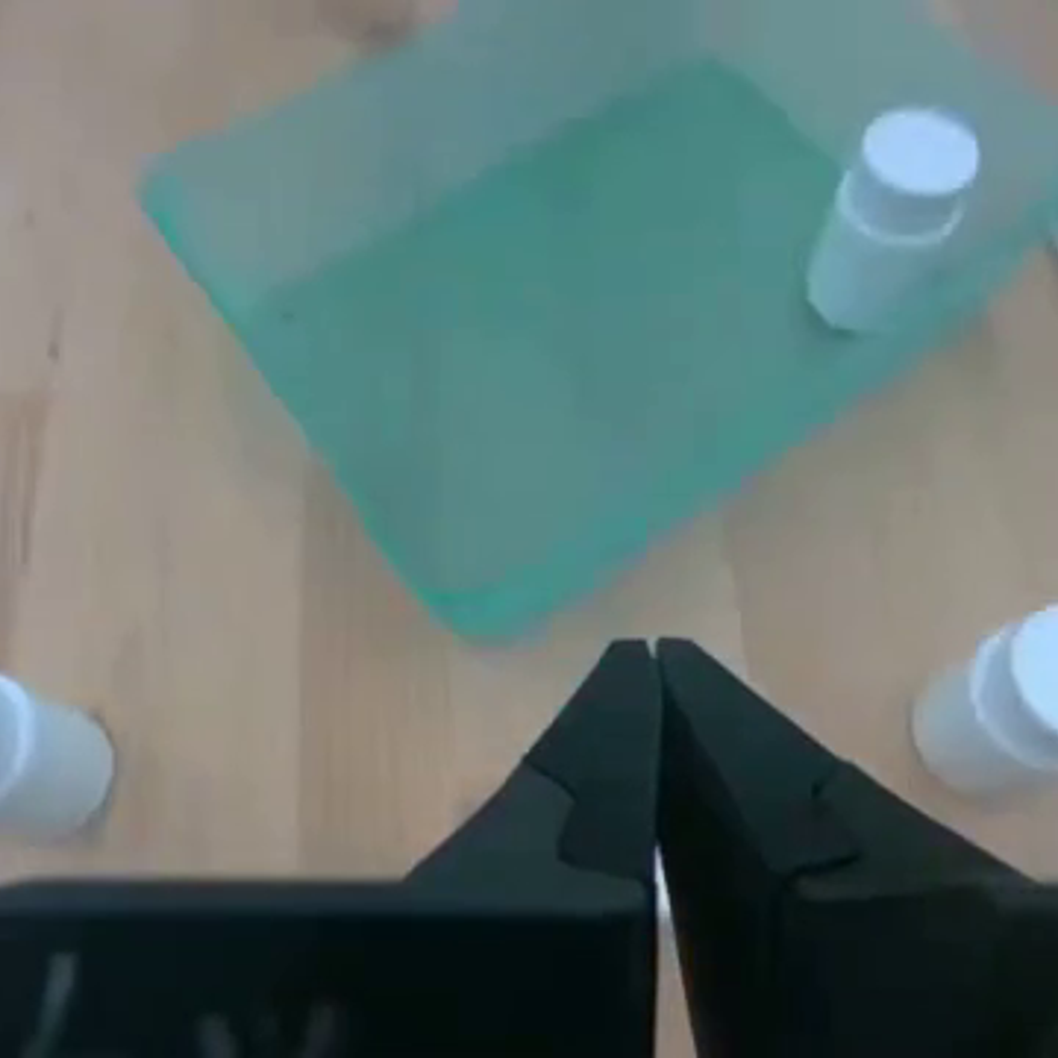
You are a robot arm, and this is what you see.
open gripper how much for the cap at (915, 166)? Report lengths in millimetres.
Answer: 34 millimeters.
